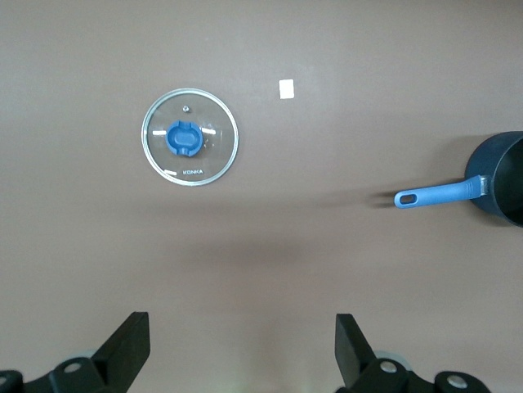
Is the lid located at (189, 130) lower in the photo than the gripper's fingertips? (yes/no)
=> no
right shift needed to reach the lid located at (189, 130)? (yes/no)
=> no
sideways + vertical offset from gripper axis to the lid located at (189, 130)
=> left by 115 millimeters, up by 146 millimeters
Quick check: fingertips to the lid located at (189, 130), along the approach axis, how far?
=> around 380 millimeters
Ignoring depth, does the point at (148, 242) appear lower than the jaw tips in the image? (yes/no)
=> no
